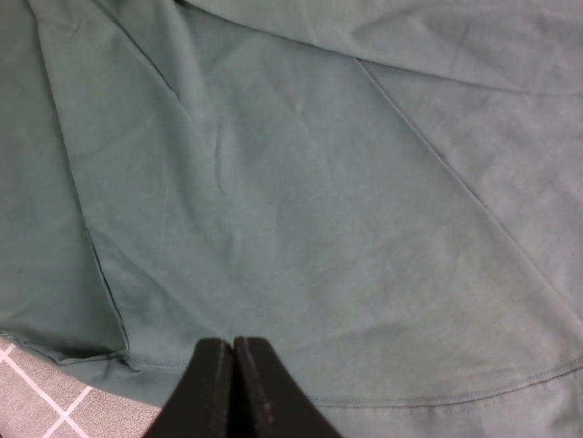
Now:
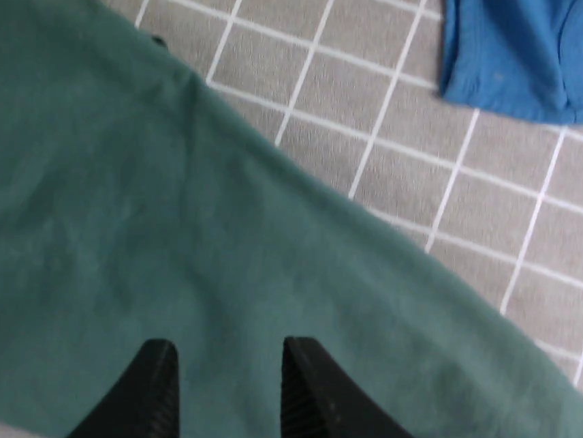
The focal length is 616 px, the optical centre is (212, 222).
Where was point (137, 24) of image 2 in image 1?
out of view
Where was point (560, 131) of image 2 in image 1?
out of view
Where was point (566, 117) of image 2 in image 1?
out of view
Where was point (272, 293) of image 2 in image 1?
out of view
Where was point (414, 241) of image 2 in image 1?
out of view
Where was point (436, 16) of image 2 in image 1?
out of view
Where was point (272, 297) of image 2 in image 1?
out of view
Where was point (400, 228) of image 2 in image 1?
out of view
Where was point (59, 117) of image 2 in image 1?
out of view
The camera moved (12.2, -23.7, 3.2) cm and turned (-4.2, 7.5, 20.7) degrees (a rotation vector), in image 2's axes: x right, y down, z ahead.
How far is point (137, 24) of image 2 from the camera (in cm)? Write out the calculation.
Same point in image 1: out of view, so can't triangulate
Estimated depth ≈ 33.6 cm
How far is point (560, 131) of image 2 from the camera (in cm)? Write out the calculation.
Same point in image 1: out of view, so can't triangulate
Estimated depth ≈ 33.1 cm
